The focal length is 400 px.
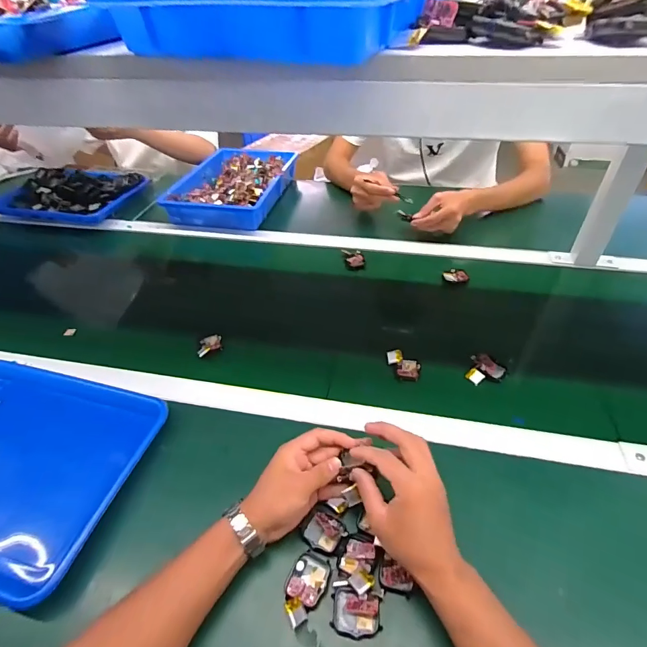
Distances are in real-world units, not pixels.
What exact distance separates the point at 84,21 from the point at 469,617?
1.898 feet

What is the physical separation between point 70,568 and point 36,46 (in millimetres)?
472

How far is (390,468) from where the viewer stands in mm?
389

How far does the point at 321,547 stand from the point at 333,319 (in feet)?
1.05

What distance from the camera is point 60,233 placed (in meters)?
1.20

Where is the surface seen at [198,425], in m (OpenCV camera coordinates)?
(-0.168, 0.138, 0.538)

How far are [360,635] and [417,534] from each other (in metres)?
0.11

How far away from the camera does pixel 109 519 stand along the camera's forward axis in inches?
17.86

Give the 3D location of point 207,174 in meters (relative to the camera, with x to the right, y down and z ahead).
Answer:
(-0.307, -0.394, 1.055)

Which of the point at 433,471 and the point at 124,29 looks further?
the point at 433,471

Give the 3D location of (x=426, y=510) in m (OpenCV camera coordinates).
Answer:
(0.095, 0.173, 0.369)

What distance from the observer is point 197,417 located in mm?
539

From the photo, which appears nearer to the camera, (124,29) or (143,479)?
(124,29)

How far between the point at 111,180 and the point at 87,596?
0.93m

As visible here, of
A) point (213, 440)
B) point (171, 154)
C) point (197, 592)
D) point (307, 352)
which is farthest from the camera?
point (171, 154)

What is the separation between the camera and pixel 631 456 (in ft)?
1.60

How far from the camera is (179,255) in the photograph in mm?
1214

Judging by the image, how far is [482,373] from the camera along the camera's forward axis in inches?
22.89

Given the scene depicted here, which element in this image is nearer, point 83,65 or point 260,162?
point 83,65

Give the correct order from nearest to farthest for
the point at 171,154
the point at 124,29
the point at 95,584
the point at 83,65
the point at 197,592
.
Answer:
the point at 124,29, the point at 83,65, the point at 197,592, the point at 95,584, the point at 171,154

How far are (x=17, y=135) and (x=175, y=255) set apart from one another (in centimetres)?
45.8

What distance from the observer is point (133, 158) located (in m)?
1.19

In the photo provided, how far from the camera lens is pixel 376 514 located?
0.39 metres
